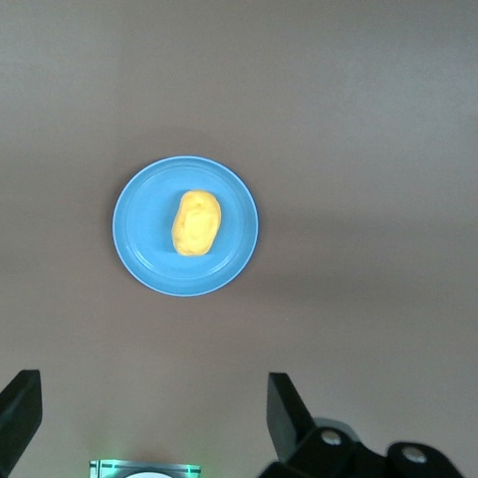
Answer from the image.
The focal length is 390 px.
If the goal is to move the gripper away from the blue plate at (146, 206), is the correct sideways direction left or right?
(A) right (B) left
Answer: A
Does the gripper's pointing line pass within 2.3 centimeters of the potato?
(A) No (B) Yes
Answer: A
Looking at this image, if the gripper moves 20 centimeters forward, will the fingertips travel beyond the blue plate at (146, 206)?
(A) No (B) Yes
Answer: A
